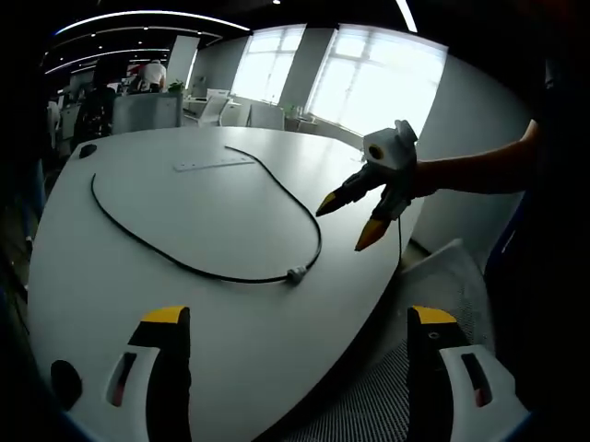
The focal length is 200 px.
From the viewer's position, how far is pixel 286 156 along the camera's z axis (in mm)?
865

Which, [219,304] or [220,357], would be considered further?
[219,304]

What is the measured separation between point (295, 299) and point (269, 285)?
0.145 ft

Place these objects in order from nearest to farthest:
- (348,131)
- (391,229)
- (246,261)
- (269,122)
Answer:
(246,261), (391,229), (269,122), (348,131)

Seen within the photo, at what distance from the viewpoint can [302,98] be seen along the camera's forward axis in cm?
281.6

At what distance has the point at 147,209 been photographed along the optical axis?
1.025 feet

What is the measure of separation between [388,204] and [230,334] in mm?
274

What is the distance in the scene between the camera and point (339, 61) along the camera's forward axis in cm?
222.5

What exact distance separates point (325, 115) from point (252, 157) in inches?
97.83

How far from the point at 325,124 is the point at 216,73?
4469mm

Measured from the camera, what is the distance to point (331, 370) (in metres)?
0.202

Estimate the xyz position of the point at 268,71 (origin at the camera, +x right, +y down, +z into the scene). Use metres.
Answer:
(-0.625, -3.174, 3.150)

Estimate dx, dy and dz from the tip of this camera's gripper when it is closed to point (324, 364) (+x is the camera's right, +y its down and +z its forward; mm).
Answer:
(29, 122, 84)

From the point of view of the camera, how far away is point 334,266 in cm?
36.2

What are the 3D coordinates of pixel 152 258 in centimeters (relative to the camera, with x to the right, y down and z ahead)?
(-22.7, 5.5, 23.8)

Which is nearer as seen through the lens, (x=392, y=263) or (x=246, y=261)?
(x=246, y=261)

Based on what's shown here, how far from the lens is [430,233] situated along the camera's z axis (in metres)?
2.064

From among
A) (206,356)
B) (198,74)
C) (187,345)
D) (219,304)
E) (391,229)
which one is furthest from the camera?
(198,74)

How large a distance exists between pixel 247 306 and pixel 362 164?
4.414 feet

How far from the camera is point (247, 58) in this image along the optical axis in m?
3.435

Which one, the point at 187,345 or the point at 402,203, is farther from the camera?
the point at 402,203

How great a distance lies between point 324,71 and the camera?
8.059ft

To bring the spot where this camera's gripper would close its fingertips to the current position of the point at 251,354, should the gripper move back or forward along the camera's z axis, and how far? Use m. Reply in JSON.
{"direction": "forward", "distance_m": 0.072}

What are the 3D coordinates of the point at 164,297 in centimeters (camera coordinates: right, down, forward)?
(-17.8, 10.0, 20.0)

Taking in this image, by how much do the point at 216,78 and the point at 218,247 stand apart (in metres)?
6.286

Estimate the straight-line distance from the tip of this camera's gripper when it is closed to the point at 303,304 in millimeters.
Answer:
170

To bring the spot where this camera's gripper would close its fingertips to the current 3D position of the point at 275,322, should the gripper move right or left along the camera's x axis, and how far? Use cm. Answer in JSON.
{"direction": "left", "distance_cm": 3.5}
